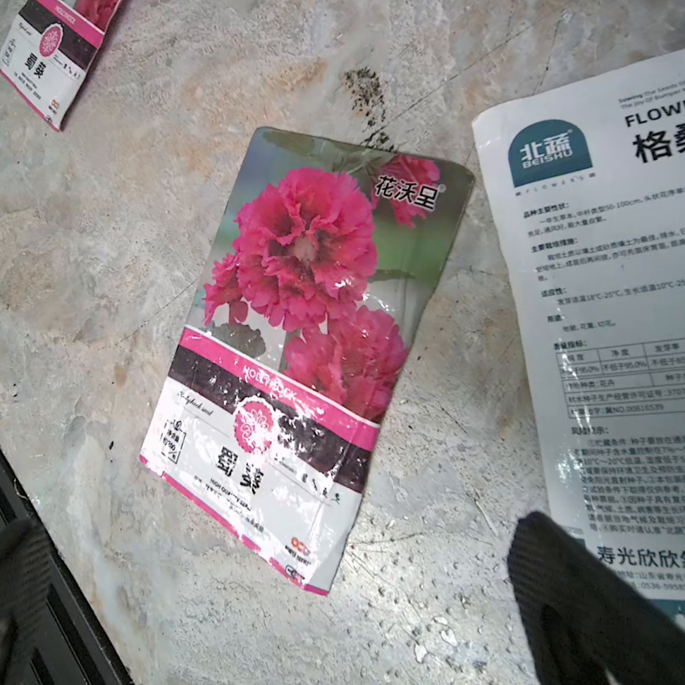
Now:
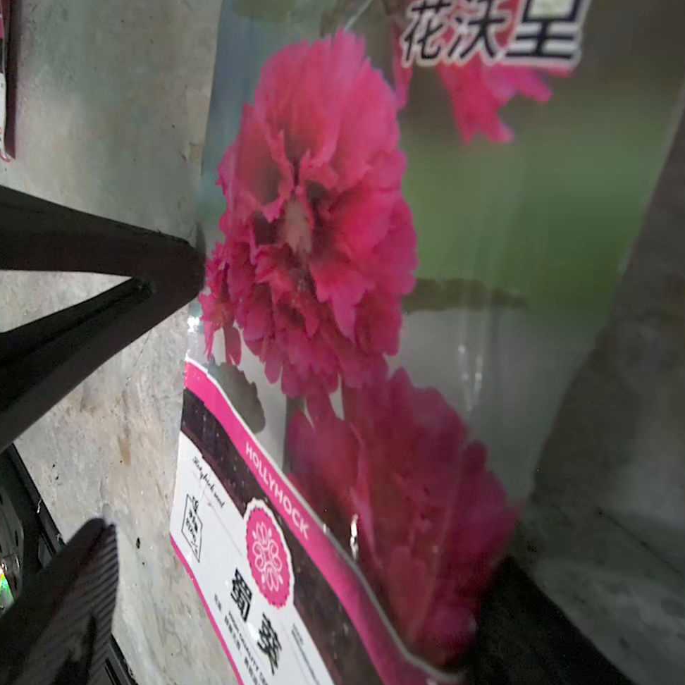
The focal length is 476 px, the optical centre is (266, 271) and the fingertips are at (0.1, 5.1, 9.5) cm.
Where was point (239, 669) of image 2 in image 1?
[218, 511]
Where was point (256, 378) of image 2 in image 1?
[260, 326]
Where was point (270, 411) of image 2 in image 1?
[271, 341]
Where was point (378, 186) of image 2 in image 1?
[360, 235]
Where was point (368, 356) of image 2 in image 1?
[346, 303]
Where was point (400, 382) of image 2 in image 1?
[362, 311]
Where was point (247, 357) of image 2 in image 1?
[252, 316]
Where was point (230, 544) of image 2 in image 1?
[217, 435]
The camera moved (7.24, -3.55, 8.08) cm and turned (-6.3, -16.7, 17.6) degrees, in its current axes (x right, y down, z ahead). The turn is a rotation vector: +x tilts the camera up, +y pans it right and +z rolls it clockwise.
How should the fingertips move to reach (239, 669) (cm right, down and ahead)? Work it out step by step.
Match in image 1: (218, 511)
Lens distortion: small
Without the rotation = (218, 511) rotated by (6.3, 16.7, -17.6) degrees = (422, 438)
Disparity in y = 438 - 669 = -231 px
Pixels from centre = 438 - 271 = 167 px
Depth = (focal length * move down - pixels from centre * move ahead) / disparity = (476 * (-3.55) - 167 * 8.08) / (-231) = (-1689.8 - 1349.36) / (-231) = -3039.16 / (-231) = 13.2 cm
Right of the camera: about -0.8 cm
Down from the camera: about 10.4 cm
Offset = (right, down, depth) - fingertips = (-0.8, 10.4, 13.2) - (0.1, 5.1, 9.5) = (-0.9, 5.3, 3.7) cm
Is that point where the fingertips would close? no
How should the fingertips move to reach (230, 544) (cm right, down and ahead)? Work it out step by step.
Match in image 1: (217, 435)
Lens distortion: small
Without the rotation = (217, 435) rotated by (6.3, 16.7, -17.6) degrees = (399, 368)
Disparity in y = 368 - 544 = -176 px
Pixels from centre = 368 - 271 = 97 px
Depth = (focal length * move down - pixels from centre * move ahead) / disparity = (476 * (-3.55) - 97 * 8.08) / (-176) = (-1689.8 - 783.76) / (-176) = -2473.56 / (-176) = 14.1 cm
Right of the camera: about -1.1 cm
Down from the camera: about 7.6 cm
Offset = (right, down, depth) - fingertips = (-1.1, 7.6, 14.1) - (0.1, 5.1, 9.5) = (-1.2, 2.5, 4.6) cm
Is that point where the fingertips would close? no
